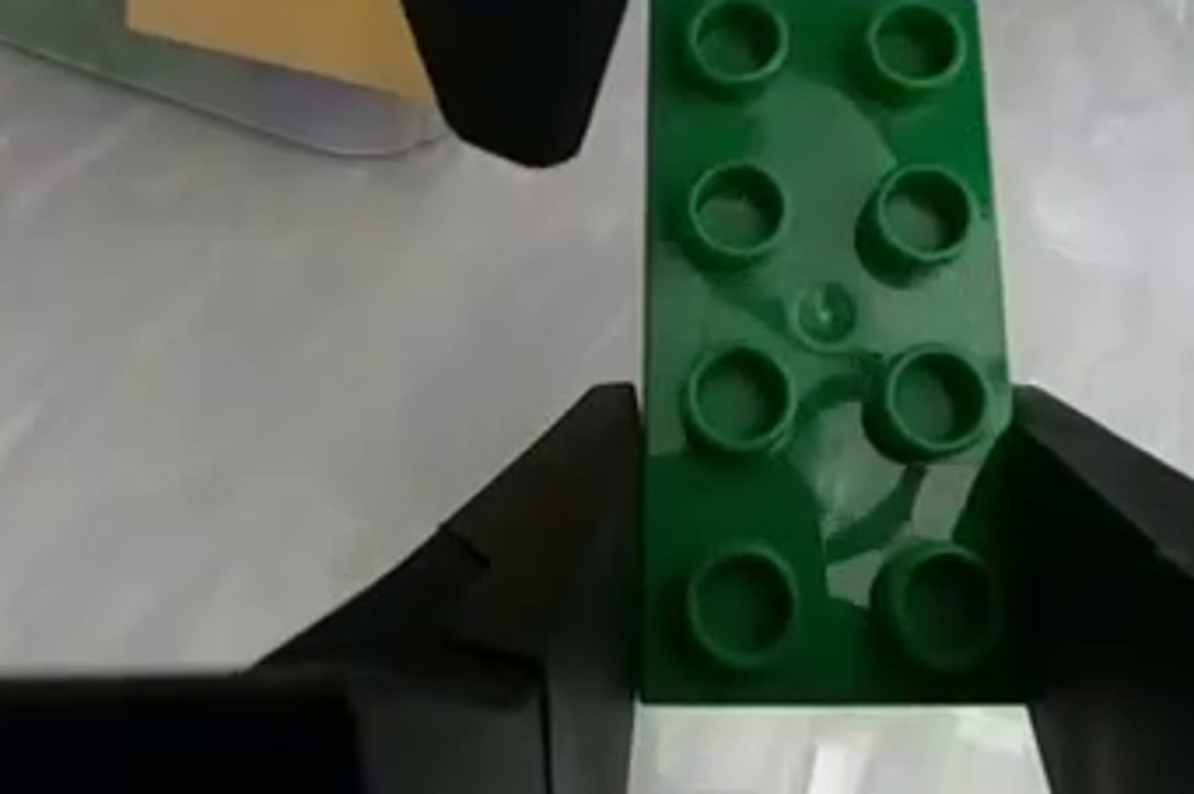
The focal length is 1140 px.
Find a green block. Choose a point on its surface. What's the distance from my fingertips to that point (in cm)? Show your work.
Where the fingertips would meet: at (798, 450), depth: about 10.9 cm
Green block: at (831, 390), depth: about 9.4 cm
Ahead = object depth - fingertip depth = 9.4 - 10.9 = -1.5 cm
Right of the fingertips: about 0.1 cm
Down from the fingertips: about -0.8 cm
Distance = sqrt(ahead^2 + right^2 + down^2) = sqrt((-1.5)^2 + 0.1^2 + (-0.8)^2) = 1.7 cm
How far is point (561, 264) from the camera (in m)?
0.244
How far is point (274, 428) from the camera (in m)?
0.217
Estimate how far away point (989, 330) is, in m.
0.096
